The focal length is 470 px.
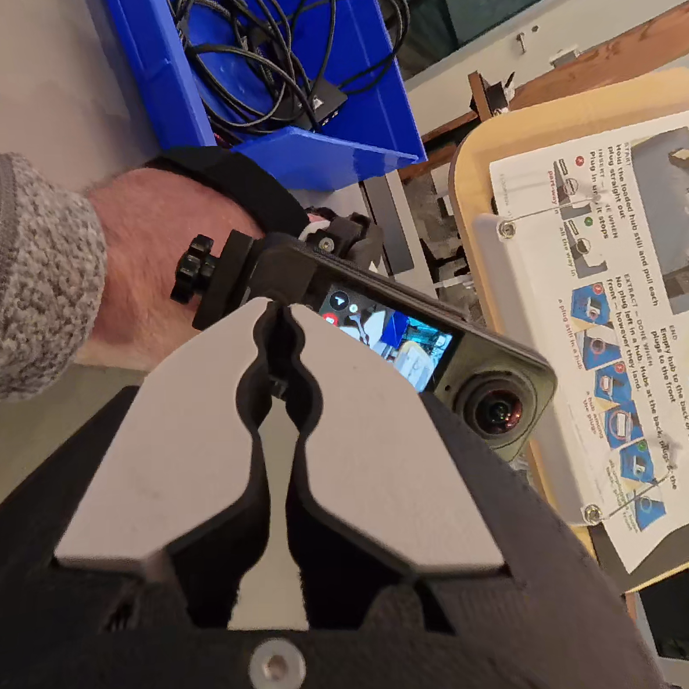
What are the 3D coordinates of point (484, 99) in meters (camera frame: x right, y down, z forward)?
(0.439, -0.805, 1.628)

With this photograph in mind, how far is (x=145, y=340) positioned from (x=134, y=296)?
1.8cm

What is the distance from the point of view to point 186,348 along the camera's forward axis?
0.339ft

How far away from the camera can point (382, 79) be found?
1.623 ft

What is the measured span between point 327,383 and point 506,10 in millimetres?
4721

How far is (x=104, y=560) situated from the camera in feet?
0.197

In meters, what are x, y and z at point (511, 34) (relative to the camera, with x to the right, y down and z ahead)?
(1.195, -2.313, 3.730)

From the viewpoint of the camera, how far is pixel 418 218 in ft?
11.785

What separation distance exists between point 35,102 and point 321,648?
296mm

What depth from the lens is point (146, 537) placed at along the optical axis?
64 millimetres

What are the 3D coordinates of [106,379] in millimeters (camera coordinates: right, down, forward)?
(-128, 20, 233)

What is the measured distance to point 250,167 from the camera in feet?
0.640

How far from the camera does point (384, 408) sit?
94 mm

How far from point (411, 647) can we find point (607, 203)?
37.0cm

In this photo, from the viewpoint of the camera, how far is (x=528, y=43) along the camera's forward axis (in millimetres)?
3699

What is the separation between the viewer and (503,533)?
73 mm
